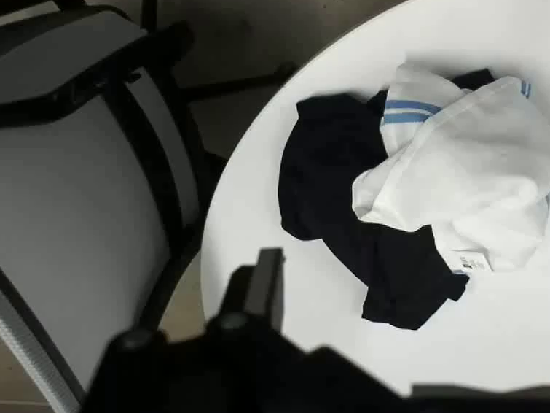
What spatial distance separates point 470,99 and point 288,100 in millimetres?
214

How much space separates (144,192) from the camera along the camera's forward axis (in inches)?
31.80

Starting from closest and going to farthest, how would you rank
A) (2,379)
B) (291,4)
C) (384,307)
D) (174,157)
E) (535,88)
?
1. (535,88)
2. (384,307)
3. (174,157)
4. (291,4)
5. (2,379)

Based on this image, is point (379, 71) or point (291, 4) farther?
point (291, 4)

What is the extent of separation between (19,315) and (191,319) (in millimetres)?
1376

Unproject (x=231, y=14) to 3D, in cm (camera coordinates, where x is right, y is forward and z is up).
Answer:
(-9.9, 125.6, 44.5)

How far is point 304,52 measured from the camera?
4.156 ft

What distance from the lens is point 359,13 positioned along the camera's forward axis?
1.20 meters

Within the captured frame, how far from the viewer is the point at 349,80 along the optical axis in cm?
59.2

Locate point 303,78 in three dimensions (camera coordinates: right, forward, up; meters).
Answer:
(0.033, 0.604, 0.145)

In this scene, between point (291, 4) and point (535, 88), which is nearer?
point (535, 88)

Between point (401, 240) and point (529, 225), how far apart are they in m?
0.14

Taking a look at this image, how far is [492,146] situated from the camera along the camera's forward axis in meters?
0.46

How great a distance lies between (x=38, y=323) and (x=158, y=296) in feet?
1.01

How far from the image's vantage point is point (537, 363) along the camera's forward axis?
731 millimetres

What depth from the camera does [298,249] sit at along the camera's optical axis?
2.350 ft

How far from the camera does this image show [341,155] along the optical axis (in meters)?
0.58
